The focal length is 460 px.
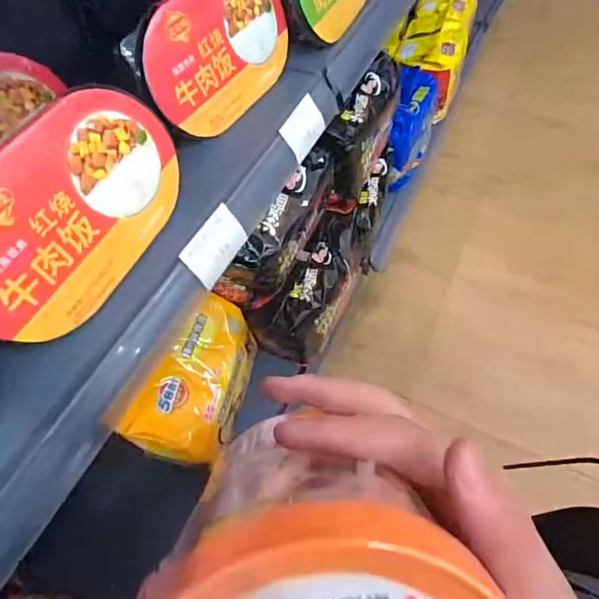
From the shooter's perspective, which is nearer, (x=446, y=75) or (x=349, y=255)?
(x=349, y=255)

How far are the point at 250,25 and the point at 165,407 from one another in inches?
17.48

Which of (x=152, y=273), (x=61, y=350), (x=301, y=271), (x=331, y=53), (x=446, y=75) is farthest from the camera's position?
(x=446, y=75)

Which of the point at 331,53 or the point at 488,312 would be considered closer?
the point at 331,53

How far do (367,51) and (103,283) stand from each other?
483mm

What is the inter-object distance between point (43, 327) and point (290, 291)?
357 mm

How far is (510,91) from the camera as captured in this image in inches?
48.67

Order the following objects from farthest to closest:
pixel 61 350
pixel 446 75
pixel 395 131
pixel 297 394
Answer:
pixel 446 75, pixel 395 131, pixel 61 350, pixel 297 394

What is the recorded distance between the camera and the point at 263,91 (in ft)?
1.672

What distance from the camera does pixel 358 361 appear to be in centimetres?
99.0

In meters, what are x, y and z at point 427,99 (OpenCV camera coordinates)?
(0.251, -0.391, 0.854)

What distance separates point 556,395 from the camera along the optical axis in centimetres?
94.1

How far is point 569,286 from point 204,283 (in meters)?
0.837

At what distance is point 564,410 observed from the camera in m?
0.934

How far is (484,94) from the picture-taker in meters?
1.282

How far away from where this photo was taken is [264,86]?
1.673 ft

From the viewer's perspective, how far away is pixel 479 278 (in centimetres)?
97.6

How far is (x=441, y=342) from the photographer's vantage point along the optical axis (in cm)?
99.6

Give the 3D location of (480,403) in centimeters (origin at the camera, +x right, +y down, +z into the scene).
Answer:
(38.2, 21.5, 97.4)

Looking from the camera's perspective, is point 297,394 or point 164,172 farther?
point 164,172

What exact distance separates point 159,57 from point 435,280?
734 mm

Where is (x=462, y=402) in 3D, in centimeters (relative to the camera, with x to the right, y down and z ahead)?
(34.4, 21.2, 97.5)

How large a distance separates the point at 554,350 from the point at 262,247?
718 millimetres
